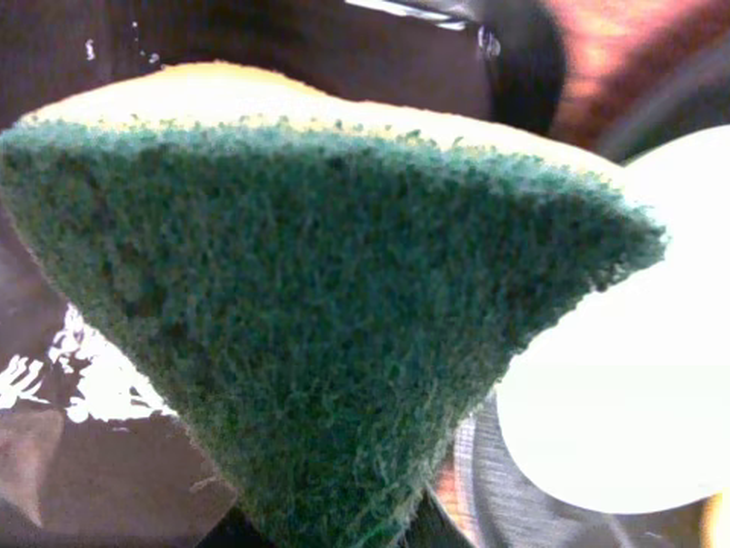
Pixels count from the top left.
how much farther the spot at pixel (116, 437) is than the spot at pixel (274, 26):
36 mm
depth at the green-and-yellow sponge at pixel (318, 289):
50 mm
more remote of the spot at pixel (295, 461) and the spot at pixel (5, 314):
The spot at pixel (5, 314)
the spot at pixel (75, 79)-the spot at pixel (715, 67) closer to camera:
The spot at pixel (75, 79)
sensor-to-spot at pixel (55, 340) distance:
180 mm
